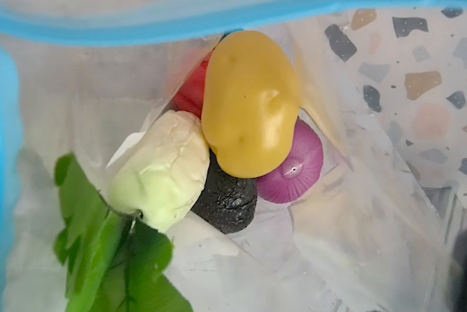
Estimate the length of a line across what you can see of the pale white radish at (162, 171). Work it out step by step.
True size: about 4.8 cm
Opposite edges: (136, 143), (193, 203)
Apparent size = sqrt((193 - 136)^2 + (203 - 143)^2) = 83 px
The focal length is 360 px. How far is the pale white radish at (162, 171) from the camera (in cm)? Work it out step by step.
Depth = focal length * true size / apparent size = 360 * 4.8 / 83 = 20.8 cm
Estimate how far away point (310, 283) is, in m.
0.359
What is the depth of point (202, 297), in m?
0.289
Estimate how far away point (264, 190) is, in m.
0.285
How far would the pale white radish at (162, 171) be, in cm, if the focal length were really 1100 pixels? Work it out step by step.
Depth = focal length * true size / apparent size = 1100 * 4.8 / 83 = 63.6 cm
